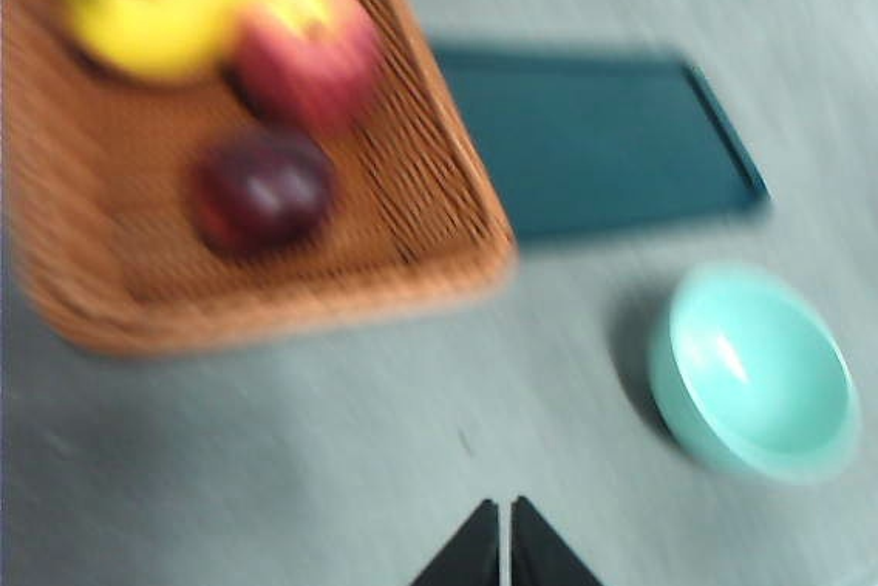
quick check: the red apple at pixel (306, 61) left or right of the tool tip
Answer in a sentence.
To grasp the red apple at pixel (306, 61), the jaws have to slide left.

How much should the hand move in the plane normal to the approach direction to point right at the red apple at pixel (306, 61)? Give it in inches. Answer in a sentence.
The in-plane displacement from the gripper axis to the red apple at pixel (306, 61) amounts to 3.6 in to the left and 3.2 in up.

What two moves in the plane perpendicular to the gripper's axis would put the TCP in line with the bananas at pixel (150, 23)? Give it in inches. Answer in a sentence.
To line the gripper up with the bananas at pixel (150, 23) in its own frame, it should move 6.3 in to the left and 3.8 in up.

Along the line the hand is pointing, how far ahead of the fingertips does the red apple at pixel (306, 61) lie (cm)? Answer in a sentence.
Moving straight along its axis, the tool tip reaches the level of the red apple at pixel (306, 61) after 24.5 cm.

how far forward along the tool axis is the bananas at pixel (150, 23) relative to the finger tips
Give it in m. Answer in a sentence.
The bananas at pixel (150, 23) lies ahead of the gripper tips, along the gripper axis, by 0.241 m.

